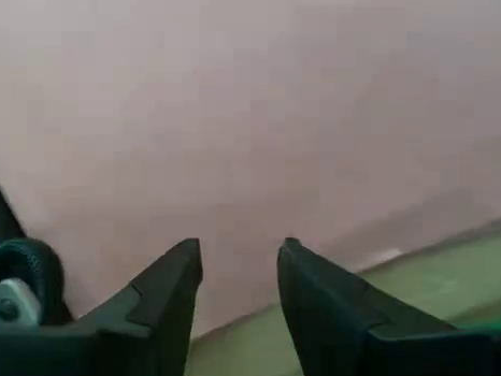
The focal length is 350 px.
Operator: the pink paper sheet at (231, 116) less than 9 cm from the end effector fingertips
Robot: Yes
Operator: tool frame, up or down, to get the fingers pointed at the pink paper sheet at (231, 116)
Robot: Up
